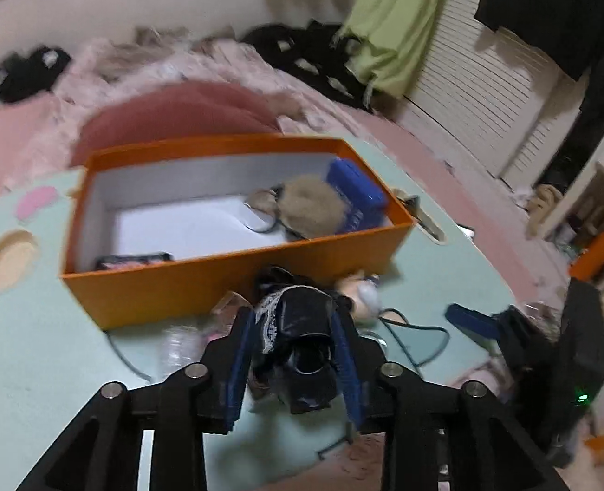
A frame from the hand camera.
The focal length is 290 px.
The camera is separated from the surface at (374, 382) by 7 cm.
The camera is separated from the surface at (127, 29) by 78 cm.
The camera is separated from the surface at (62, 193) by 22 cm.
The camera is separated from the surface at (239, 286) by 17 cm.
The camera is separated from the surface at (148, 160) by 20 cm.
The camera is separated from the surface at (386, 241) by 20 cm.
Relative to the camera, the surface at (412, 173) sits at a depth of 76 cm.
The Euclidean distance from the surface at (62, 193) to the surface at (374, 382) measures 33 cm.
